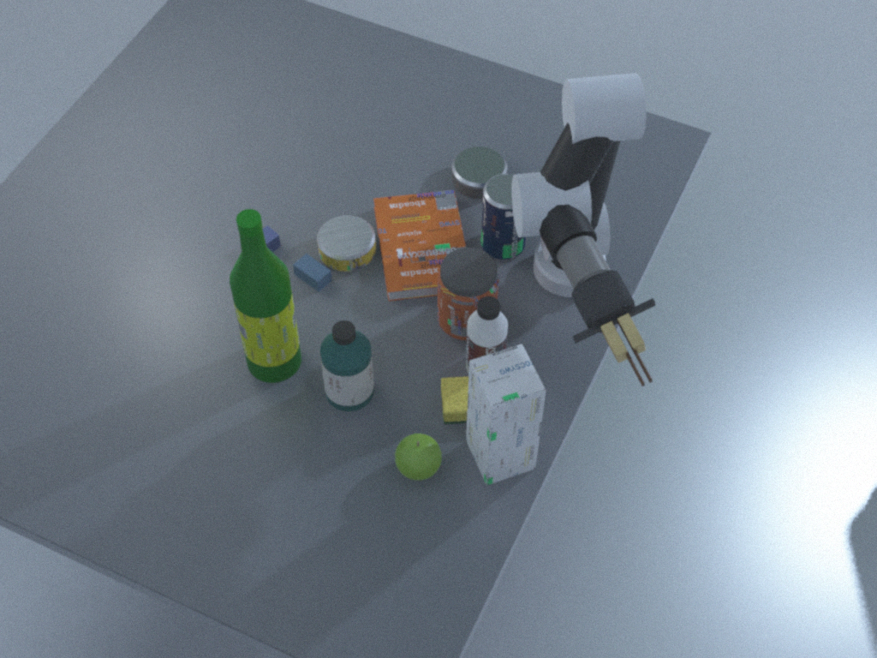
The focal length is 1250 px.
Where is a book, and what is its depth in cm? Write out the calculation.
Position in the image: (416, 241)
Opposite edges: (380, 250), (463, 238)
Size in the image = √((463 - 380)² + (250 - 238)²) = 84 px
True size ≈ 12.4 cm
Depth = focal length · true size / size in the image = 1250 · 12.4 / 84 = 184.5 cm
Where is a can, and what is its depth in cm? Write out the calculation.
Position in the image: (499, 220)
Opposite edges: (503, 174), (503, 260)
Size in the image = 260 - 174 = 86 px
True size ≈ 13.1 cm
Depth = focal length · true size / size in the image = 1250 · 13.1 / 86 = 190.4 cm
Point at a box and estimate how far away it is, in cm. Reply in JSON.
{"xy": [504, 413], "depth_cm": 149.5}
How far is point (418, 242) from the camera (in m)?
1.837
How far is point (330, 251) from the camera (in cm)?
181.0
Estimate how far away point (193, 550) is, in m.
1.573
